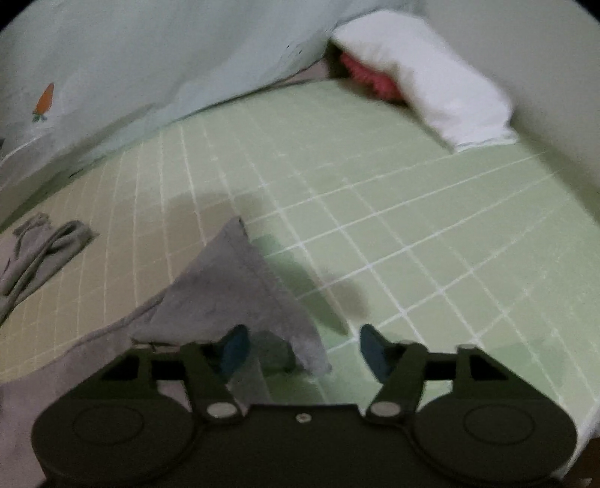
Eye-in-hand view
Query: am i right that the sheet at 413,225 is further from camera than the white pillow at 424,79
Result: no
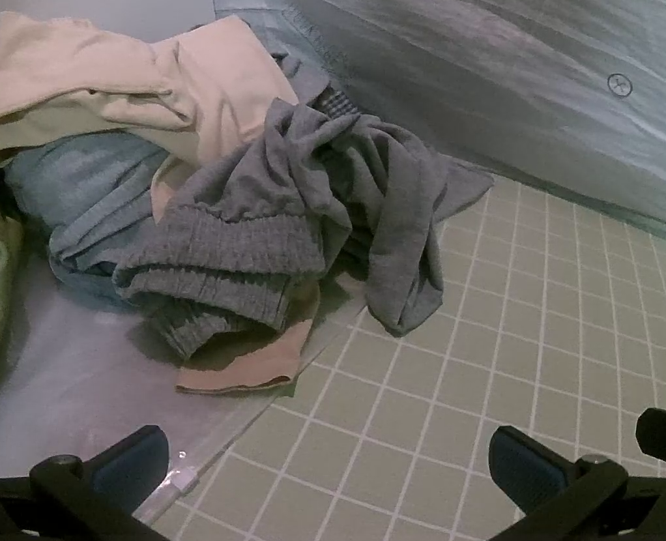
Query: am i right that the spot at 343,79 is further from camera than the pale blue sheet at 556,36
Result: yes
